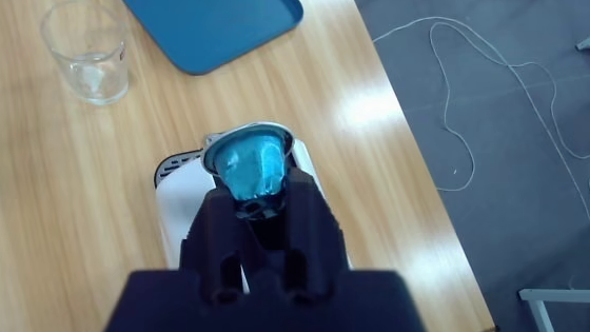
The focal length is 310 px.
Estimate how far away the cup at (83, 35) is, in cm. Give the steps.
Actual span ≈ 13.6 cm
Edge pixels: (65, 1), (119, 98)
Span in the image = √((119 - 65)² + (98 - 1)²) = 111 px
Distance from the camera = focal length × actual span / span in the image = 310 × 13.6 / 111 = 38.0 cm
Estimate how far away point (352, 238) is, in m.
0.427
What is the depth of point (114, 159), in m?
0.357
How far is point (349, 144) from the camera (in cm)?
46.8
